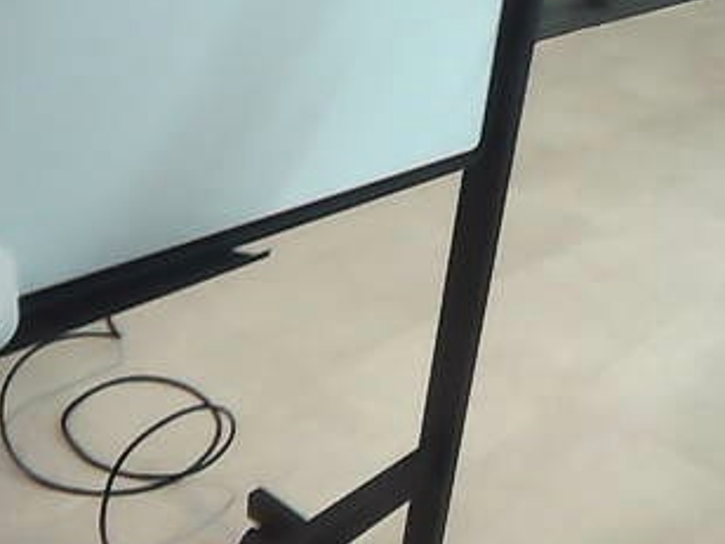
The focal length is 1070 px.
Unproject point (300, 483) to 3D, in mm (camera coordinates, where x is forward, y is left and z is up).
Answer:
(1542, 87, -301)

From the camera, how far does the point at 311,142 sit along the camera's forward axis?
0.759 meters

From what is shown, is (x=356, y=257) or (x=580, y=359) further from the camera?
(x=356, y=257)

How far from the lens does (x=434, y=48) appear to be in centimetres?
82.0

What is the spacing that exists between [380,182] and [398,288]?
4.041 ft

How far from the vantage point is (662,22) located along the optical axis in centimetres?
396.8

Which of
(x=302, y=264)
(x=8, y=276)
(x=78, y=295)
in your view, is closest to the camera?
(x=8, y=276)

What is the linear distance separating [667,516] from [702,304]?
686 millimetres

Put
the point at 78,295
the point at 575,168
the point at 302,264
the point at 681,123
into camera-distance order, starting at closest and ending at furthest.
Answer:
the point at 78,295
the point at 302,264
the point at 575,168
the point at 681,123

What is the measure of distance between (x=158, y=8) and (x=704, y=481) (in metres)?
1.260

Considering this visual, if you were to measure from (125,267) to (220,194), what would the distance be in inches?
3.11

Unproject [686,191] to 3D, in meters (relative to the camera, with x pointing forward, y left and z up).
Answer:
(2.589, -0.805, 0.200)

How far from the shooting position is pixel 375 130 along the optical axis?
806mm

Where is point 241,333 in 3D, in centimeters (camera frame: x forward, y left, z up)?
(187.7, 20.6, -10.5)

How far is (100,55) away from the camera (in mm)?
604

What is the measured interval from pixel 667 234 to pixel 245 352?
105.6 centimetres

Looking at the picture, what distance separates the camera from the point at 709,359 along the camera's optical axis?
191.4 cm

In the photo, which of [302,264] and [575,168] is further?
[575,168]

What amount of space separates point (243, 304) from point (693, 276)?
37.00 inches

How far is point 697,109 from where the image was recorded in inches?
123.47

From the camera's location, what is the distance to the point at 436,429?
3.603 ft

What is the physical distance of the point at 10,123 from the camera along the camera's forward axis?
1.911ft

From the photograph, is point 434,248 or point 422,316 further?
point 434,248
